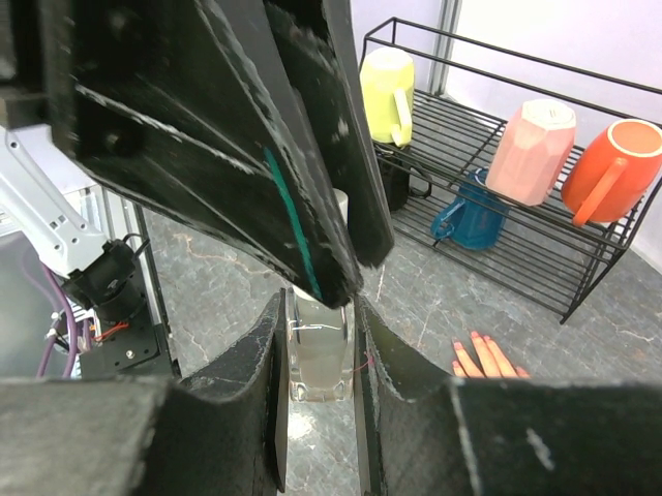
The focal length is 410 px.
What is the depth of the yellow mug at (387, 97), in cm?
54.5
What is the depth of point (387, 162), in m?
0.594
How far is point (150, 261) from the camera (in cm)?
66.1
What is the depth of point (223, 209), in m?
0.107
